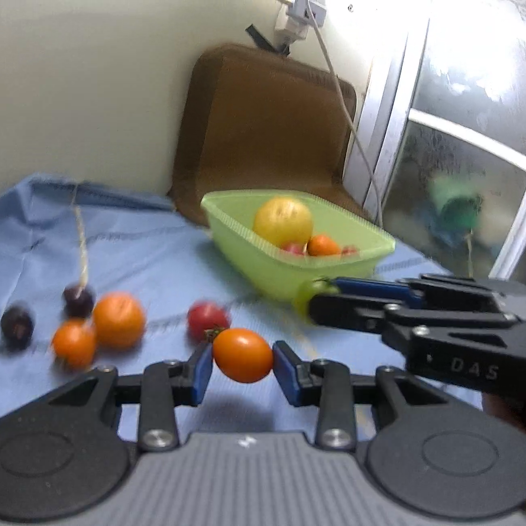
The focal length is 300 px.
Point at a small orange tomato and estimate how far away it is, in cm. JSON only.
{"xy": [242, 355], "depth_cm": 13.2}
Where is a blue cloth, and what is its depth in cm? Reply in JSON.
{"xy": [146, 251], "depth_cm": 30.8}
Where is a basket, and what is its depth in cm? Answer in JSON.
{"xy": [276, 271], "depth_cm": 24.3}
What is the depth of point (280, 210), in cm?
31.2
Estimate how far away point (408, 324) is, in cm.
11.9
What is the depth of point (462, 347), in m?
0.09
